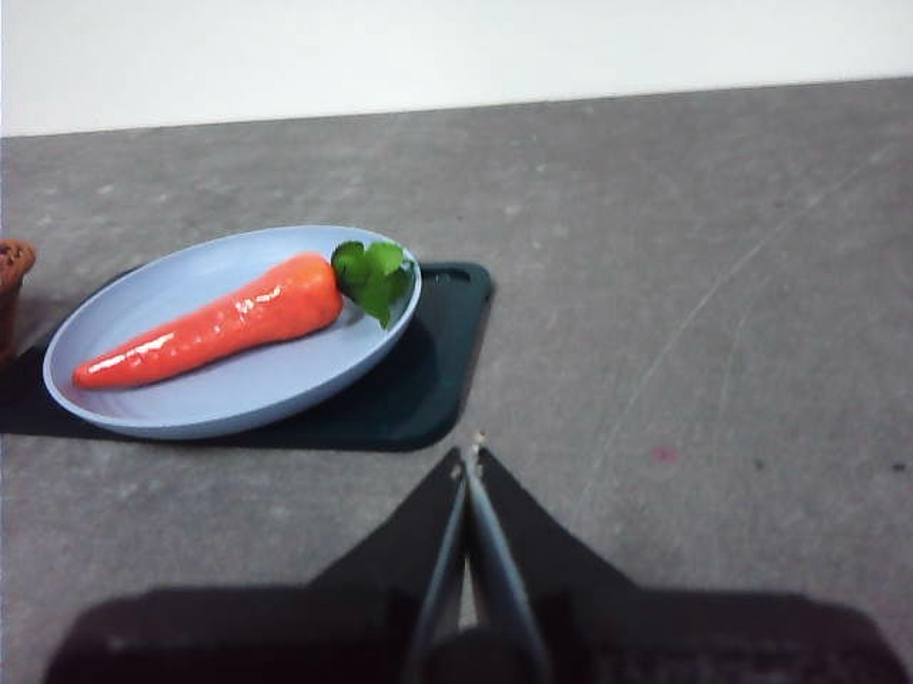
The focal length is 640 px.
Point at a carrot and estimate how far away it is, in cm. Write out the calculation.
Location: (293, 299)
Endpoints: (119, 343), (405, 275)
Size in pixels = √((405 − 119)² + (343 − 275)²) = 294 px
Physical size ≈ 15.1 cm
Depth = focal length × physical size ÷ size in pixels = 640 × 15.1 ÷ 294 = 32.9 cm
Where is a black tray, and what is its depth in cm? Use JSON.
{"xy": [404, 405], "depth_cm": 30.9}
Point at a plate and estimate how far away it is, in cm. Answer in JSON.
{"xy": [254, 388], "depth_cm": 32.9}
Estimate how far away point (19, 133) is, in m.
0.823
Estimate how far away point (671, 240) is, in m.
0.422
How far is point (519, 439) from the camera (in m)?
0.290
